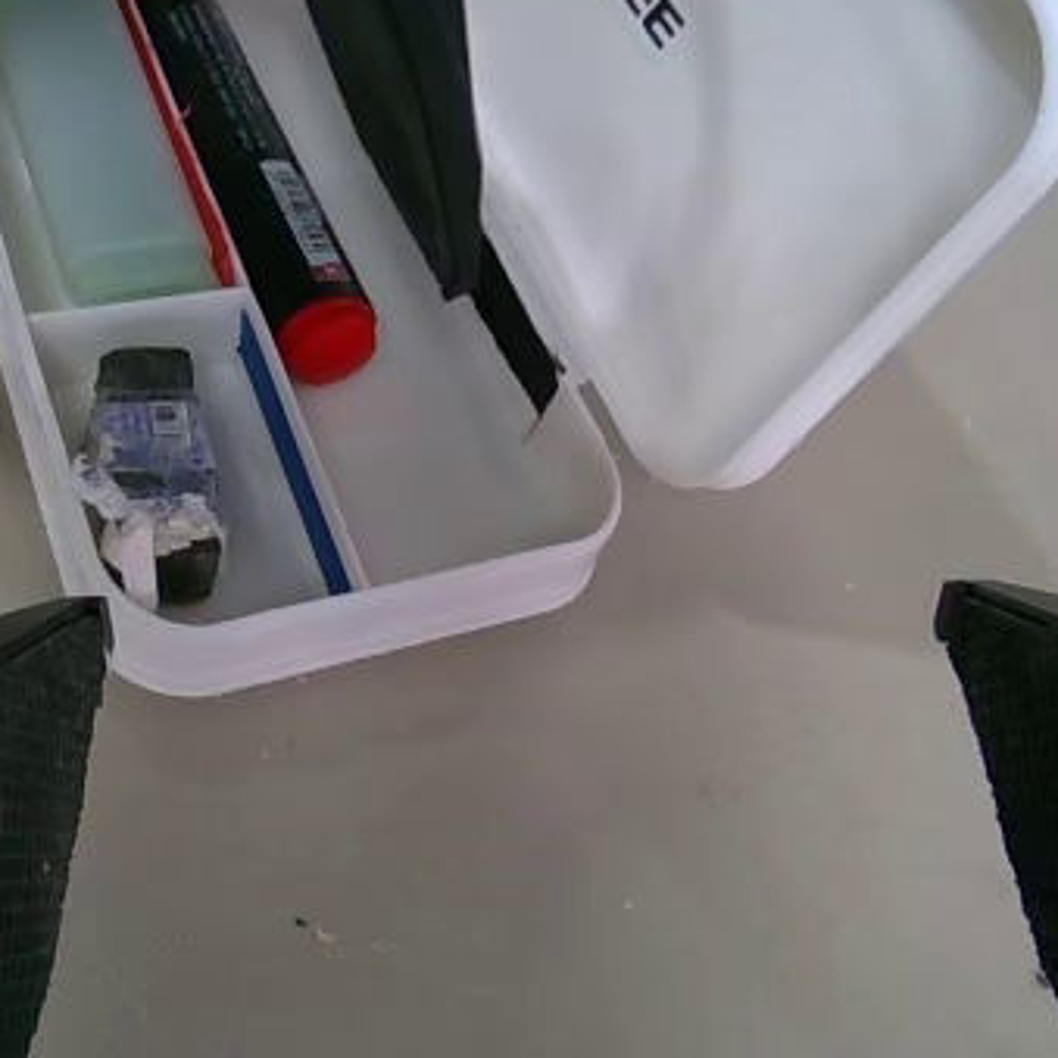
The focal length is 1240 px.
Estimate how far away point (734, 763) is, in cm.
19.1
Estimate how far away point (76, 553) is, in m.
0.169
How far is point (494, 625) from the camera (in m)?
0.198
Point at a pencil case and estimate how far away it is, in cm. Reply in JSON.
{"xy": [385, 485], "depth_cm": 20.6}
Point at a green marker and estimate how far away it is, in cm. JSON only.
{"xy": [88, 126], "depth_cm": 22.1}
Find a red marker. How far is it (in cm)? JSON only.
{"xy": [229, 126], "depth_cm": 22.4}
